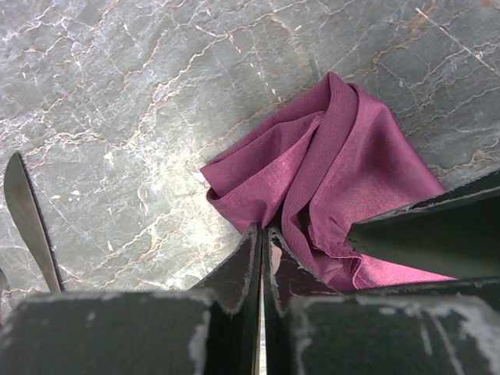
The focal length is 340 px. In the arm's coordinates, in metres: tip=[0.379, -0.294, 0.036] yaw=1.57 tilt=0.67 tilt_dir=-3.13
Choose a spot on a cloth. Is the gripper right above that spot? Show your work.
Cloth: at (326, 166)
Spot straight below the gripper: (263, 216)
Offset right in the image ≈ 0.028 m
Offset up in the image ≈ 0.028 m
Image right, in the arm's axes = (cos(yaw), sin(yaw)) = (cos(1.57), sin(1.57)) = (0.001, 1.000)
Image up, in the arm's axes = (-sin(yaw), cos(yaw)) = (-1.000, 0.001)
Move = offset right × image right + offset up × image up = 0.028 × (0.001, 1.000) + 0.028 × (-1.000, 0.001) = (-0.028, 0.028) m
New position = tip + move = (0.379, -0.294) + (-0.028, 0.028) = (0.351, -0.266) m
Distance to move = √((-0.028)² + 0.028²) = 0.040 m
Lined up (within 0.02 m)? 0.040 ≥ 0.02, so no
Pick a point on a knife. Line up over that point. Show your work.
Knife: at (19, 195)
Spot straight below the gripper: (263, 216)
Offset right in the image ≈ -0.122 m
Offset up in the image ≈ 0.011 m
Image right, in the arm's axes = (cos(yaw), sin(yaw)) = (cos(1.57), sin(1.57)) = (0.001, 1.000)
Image up, in the arm's axes = (-sin(yaw), cos(yaw)) = (-1.000, 0.001)
Move = offset right × image right + offset up × image up = -0.122 × (0.001, 1.000) + 0.011 × (-1.000, 0.001) = (-0.011, -0.122) m
New position = tip + move = (0.379, -0.294) + (-0.011, -0.122) = (0.368, -0.416) m
Distance to move = √((-0.011)² + (-0.122)²) = 0.122 m
Lined up before moving (within 0.02 m)? 0.122 ≥ 0.02, so no
